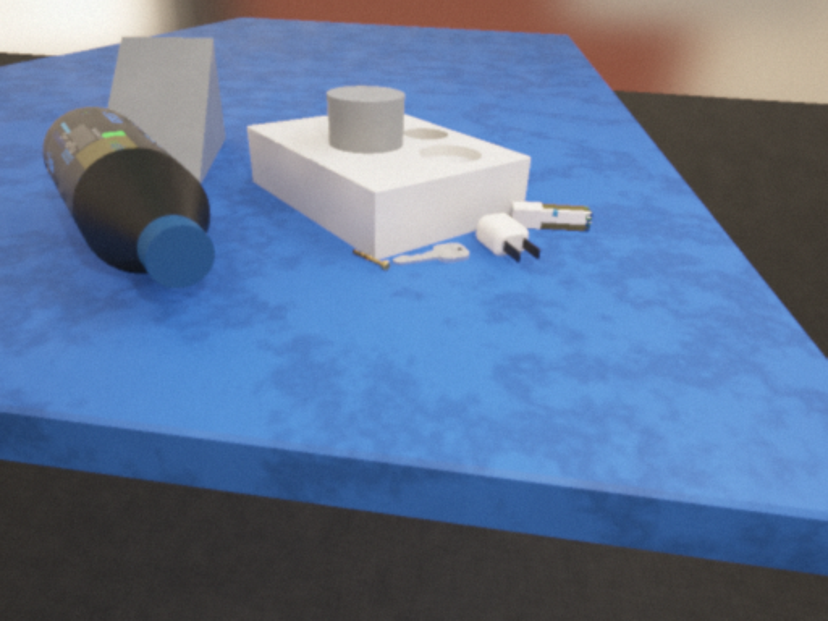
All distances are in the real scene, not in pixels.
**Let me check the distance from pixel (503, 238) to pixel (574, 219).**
Approximately 68 millimeters.

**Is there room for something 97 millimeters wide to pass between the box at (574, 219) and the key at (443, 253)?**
No.

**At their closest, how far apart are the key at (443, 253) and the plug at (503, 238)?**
Approximately 13 millimeters.

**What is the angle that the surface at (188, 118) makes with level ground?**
Approximately 32 deg.

